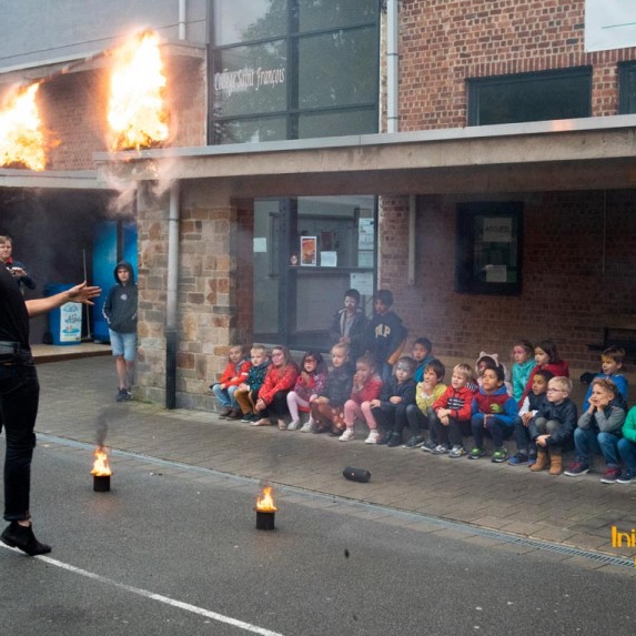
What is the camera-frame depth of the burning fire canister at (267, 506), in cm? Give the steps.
Opposite edges: (267, 486), (266, 531)
Actual size across the line of sight ≈ 31.1 cm
Apparent size = √((267 - 266)² + (531 - 486)²) = 45 px
Focal length ≈ 1000 px
Distance = focal length · actual size / apparent size = 1000 · 31.1 / 45 = 691.1 cm
